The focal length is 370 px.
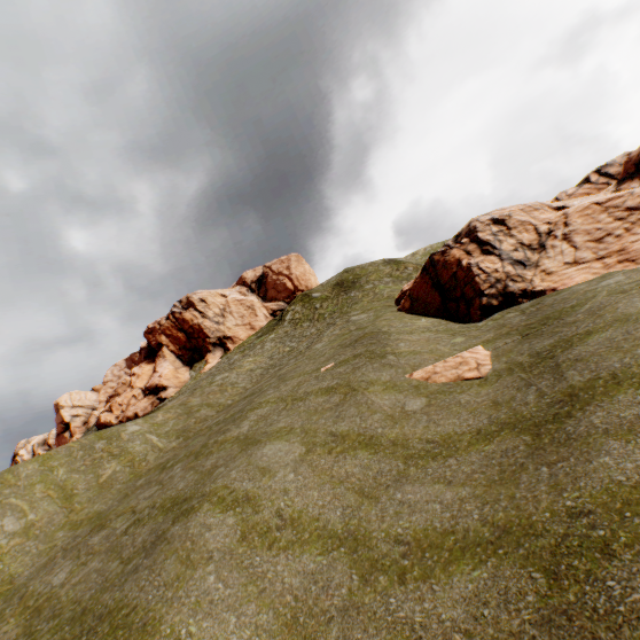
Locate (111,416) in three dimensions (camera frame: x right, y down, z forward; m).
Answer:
(-24.55, 11.48, 42.05)

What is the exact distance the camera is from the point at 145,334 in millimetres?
51913

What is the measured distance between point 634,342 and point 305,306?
35.7m

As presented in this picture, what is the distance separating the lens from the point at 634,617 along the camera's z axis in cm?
382

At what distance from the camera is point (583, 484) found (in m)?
5.73

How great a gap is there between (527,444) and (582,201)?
20.1 meters

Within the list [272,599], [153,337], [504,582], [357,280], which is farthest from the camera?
[153,337]

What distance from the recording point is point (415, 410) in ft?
38.5

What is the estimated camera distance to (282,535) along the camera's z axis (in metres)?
8.14

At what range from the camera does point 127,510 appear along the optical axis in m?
13.4

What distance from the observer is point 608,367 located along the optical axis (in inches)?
318

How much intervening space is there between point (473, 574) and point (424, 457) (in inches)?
146

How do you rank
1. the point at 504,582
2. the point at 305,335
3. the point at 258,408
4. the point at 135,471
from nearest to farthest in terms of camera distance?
the point at 504,582
the point at 258,408
the point at 135,471
the point at 305,335

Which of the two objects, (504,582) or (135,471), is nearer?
(504,582)

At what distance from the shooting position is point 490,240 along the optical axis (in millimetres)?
21616

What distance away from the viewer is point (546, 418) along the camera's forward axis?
7899mm

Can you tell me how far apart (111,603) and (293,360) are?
20.2 m

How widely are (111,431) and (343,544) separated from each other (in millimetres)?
20320

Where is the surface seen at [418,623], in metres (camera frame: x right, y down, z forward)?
(1.39, 4.35, 5.23)

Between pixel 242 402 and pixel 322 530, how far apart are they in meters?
14.7

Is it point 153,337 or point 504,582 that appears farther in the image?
point 153,337

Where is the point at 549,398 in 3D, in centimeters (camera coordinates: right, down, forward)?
(518, 180, 848)

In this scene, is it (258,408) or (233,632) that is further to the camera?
(258,408)
